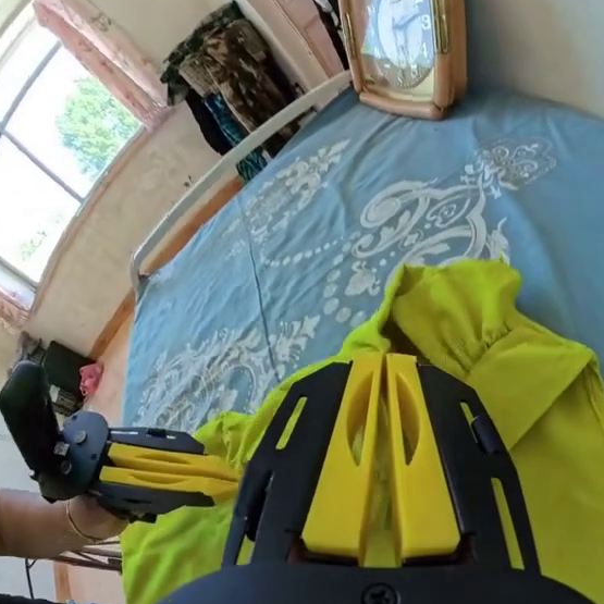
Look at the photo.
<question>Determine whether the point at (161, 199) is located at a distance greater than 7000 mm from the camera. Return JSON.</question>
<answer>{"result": false}</answer>
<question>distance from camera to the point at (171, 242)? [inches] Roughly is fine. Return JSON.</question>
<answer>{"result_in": 117}</answer>
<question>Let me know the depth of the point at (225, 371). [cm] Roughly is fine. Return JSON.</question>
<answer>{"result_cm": 42}</answer>
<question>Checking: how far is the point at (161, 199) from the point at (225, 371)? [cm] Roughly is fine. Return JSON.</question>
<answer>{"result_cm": 290}</answer>
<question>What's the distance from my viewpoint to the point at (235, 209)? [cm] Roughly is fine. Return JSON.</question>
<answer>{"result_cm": 77}</answer>
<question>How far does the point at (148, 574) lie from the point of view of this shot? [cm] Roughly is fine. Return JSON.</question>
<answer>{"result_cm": 31}</answer>
